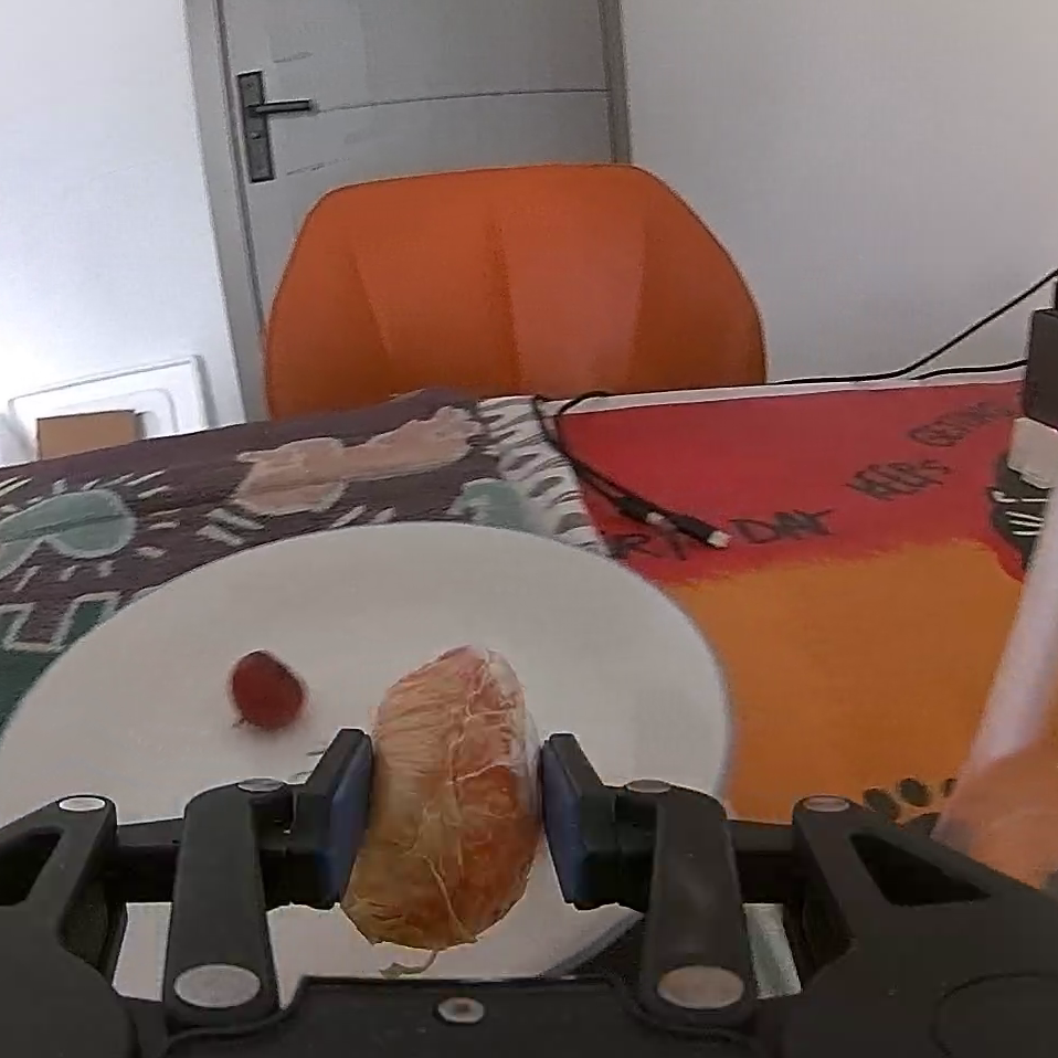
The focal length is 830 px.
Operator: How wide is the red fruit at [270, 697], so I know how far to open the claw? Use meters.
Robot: 0.025 meters
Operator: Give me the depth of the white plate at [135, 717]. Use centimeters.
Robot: 24.9 centimeters
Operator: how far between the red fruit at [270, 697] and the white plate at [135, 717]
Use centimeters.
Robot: 4.6 centimeters
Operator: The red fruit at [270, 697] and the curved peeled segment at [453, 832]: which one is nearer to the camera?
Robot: The curved peeled segment
